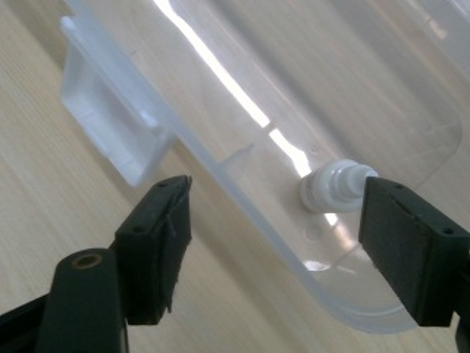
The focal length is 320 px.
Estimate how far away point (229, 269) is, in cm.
22.1
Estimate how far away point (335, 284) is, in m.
0.224
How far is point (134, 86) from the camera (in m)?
0.131
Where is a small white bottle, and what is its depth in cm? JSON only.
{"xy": [335, 184], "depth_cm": 17.7}
